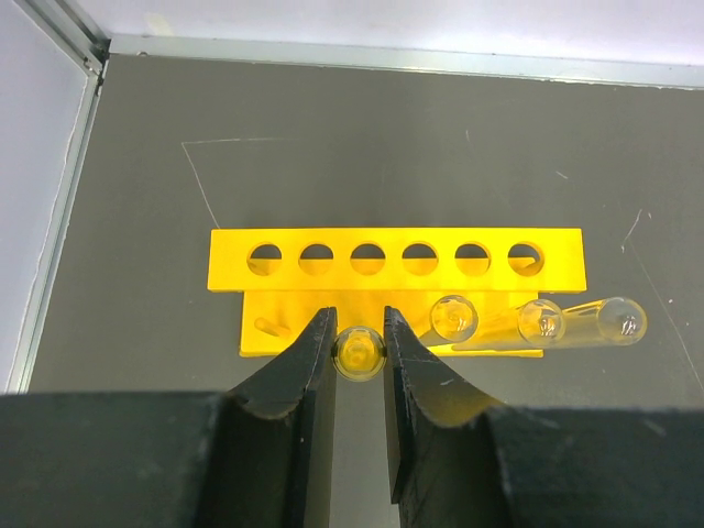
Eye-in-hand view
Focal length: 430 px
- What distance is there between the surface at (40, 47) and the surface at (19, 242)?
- approx. 7.1 in
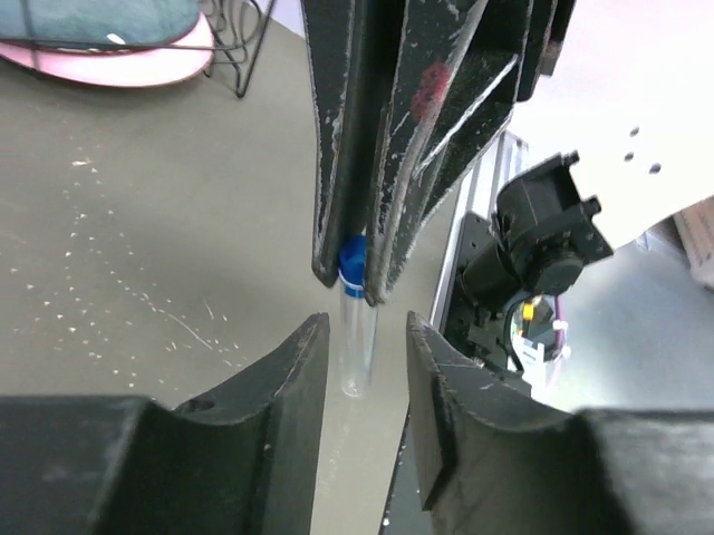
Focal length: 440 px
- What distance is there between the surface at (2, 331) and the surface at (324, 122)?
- approx. 10.3 in
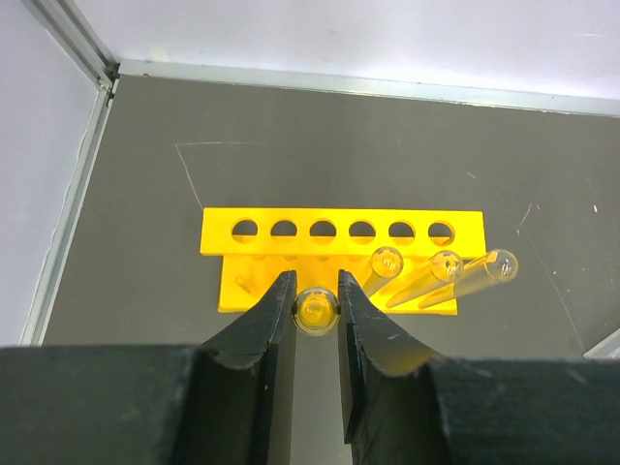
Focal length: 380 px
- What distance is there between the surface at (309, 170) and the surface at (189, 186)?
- approx. 5.2 in
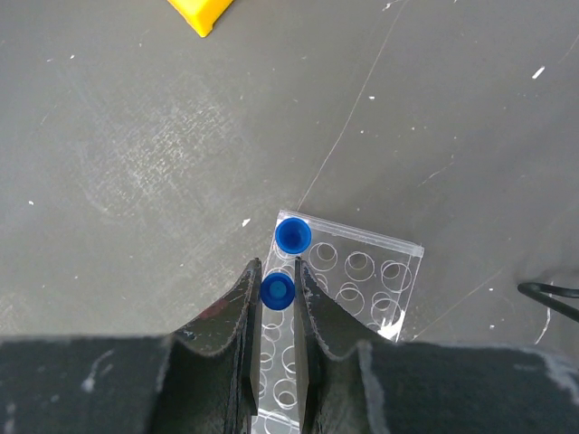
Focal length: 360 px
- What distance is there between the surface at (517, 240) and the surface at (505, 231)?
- approx. 0.3 in
